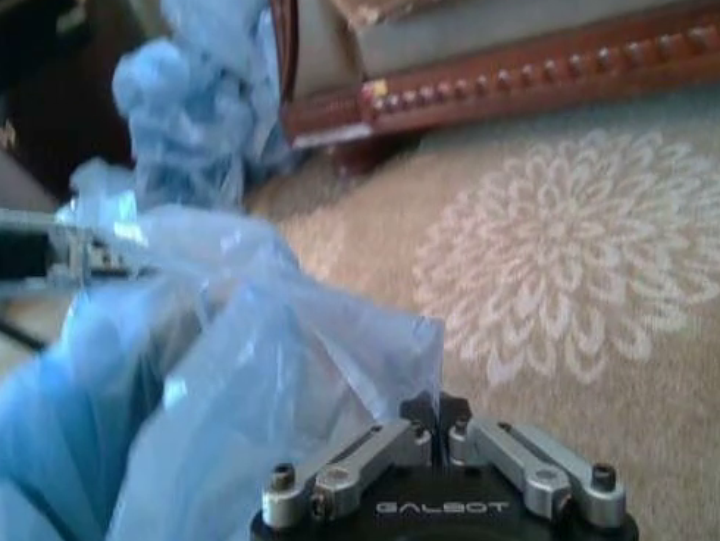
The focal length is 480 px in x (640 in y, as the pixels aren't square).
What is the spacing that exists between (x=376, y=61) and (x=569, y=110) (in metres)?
0.37

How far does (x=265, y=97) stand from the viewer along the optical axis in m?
1.29

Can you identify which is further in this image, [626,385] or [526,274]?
[526,274]

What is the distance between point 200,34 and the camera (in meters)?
1.43

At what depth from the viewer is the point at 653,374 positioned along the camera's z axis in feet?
1.50

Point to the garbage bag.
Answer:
[219,363]

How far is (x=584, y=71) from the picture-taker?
68.6 centimetres

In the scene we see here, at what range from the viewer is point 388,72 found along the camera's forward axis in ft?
2.99

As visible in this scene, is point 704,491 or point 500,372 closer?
point 704,491

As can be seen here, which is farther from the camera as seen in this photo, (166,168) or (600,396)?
(166,168)

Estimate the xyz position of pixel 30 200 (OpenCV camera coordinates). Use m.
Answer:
(-1.053, -0.169, 1.618)

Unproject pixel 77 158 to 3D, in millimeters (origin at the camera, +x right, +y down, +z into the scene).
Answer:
(-1126, -339, 2002)

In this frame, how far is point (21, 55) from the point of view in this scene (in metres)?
1.88

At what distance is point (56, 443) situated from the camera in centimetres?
27.9

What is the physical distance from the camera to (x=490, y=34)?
0.76 metres

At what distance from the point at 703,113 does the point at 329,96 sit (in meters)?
0.68

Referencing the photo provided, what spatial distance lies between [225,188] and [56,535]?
1056 mm

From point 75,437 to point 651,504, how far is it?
1.381 ft
